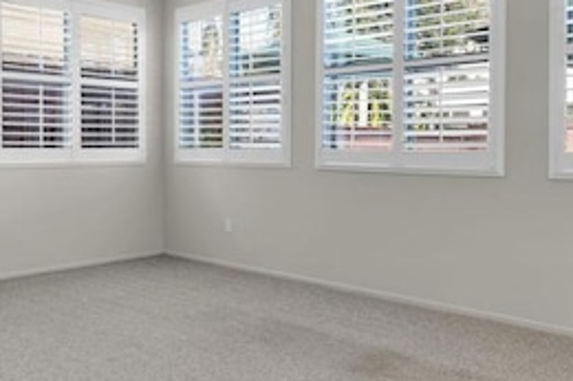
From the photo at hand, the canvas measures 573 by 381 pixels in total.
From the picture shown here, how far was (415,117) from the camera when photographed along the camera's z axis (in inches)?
187

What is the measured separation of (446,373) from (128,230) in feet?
12.6

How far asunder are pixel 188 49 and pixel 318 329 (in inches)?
132

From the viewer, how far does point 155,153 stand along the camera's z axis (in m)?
6.59

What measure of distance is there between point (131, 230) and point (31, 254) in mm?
1028

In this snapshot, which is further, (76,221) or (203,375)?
(76,221)

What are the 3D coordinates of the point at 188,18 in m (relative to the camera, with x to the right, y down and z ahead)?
(-0.96, -1.67, 6.34)

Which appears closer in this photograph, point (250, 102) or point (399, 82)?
point (399, 82)

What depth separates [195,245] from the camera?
6.42 metres

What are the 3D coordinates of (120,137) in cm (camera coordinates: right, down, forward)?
(-160, -51, 630)

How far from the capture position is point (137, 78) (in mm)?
6405

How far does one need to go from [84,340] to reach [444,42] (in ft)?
9.89

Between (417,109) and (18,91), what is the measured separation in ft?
10.8

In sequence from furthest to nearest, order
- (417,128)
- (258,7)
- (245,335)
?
(258,7)
(417,128)
(245,335)

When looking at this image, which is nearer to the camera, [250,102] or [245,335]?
[245,335]

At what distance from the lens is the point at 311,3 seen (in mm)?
5324

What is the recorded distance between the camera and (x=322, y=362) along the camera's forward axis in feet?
11.7

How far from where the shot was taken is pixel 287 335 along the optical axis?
4036mm

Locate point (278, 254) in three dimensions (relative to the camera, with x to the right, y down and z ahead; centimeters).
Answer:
(-7, 53, 569)

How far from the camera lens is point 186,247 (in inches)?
256

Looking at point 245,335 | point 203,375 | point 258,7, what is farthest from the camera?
point 258,7

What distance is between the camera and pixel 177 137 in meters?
6.51

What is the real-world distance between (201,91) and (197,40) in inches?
19.6
